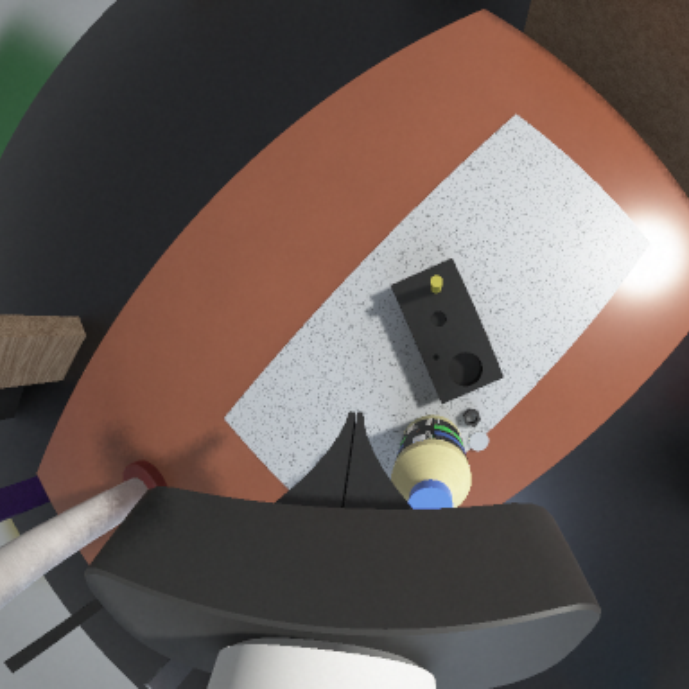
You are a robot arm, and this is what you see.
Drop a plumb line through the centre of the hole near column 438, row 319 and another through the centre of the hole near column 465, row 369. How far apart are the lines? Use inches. 2.1 inches
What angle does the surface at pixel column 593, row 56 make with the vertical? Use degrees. 0 deg
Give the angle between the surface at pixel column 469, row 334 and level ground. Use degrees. 0 deg
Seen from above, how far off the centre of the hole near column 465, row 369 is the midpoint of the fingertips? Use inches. 2.7 inches
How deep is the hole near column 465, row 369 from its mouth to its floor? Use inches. 0.7 inches
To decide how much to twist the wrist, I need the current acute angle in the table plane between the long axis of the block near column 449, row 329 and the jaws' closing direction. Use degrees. 66 deg
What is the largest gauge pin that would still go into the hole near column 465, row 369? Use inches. 1.3 inches
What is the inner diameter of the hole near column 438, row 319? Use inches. 0.6 inches
